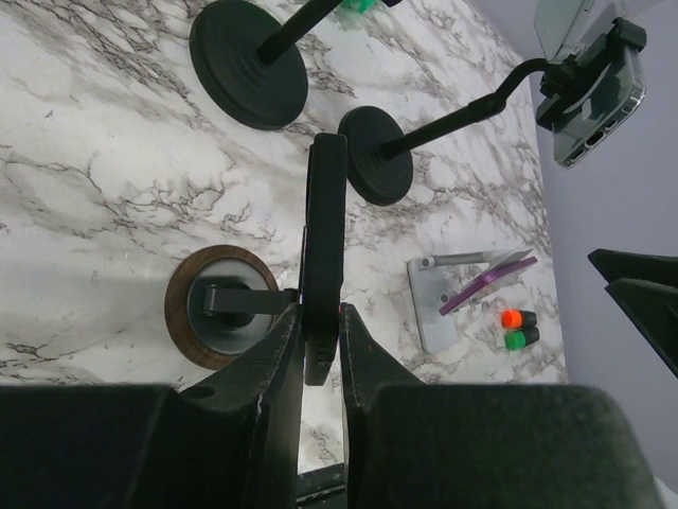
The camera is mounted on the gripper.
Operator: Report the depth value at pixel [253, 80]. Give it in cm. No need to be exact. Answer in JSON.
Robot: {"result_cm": 34}
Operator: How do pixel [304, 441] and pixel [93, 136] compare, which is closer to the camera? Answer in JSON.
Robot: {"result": "pixel [93, 136]"}
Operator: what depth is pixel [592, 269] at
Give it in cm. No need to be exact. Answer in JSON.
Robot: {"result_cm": 79}
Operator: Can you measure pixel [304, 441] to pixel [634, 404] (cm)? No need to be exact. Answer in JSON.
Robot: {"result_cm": 66}
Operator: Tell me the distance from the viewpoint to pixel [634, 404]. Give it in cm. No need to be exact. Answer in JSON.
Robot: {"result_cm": 71}
